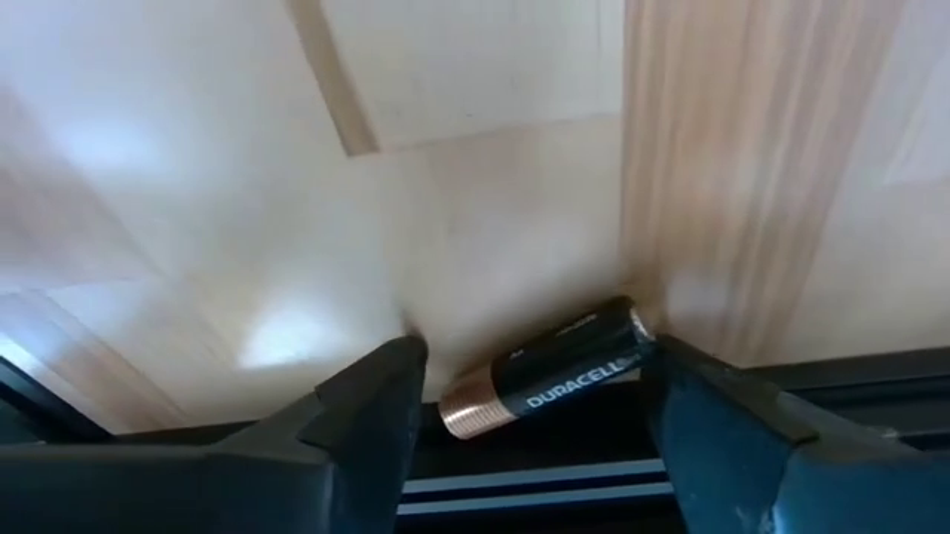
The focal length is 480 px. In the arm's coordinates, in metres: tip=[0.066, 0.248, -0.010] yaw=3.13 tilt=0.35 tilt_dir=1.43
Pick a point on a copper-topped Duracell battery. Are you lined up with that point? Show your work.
Copper-topped Duracell battery: at (595, 347)
Spot straight below the gripper: (528, 350)
Offset right in the image ≈ 0.012 m
Offset up in the image ≈ 0.011 m
Image right, in the arm's axes = (cos(yaw), sin(yaw)) = (cos(3.13), sin(3.13)) = (-1.000, 0.012)
Image up, in the arm's axes = (-sin(yaw), cos(yaw)) = (-0.012, -1.000)
Move = offset right × image right + offset up × image up = 0.012 × (-1.000, 0.012) + 0.011 × (-0.012, -1.000) = (-0.012, -0.011) m
Target = tip + move = (0.066, 0.248) + (-0.012, -0.011) = (0.054, 0.237) m
Length of the move = √((-0.012)² + (-0.011)²) = 0.016 m
Lined up (within 0.02 m)? 0.016 < 0.02, so yes
